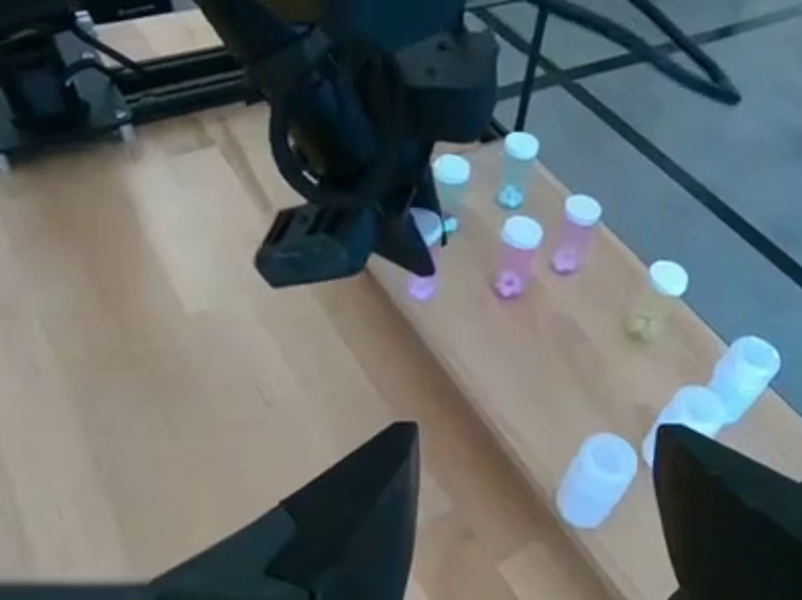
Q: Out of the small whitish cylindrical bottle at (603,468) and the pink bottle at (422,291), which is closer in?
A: small whitish cylindrical bottle
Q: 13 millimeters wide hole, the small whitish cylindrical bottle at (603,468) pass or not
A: no
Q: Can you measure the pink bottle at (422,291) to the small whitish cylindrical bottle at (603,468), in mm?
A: 203
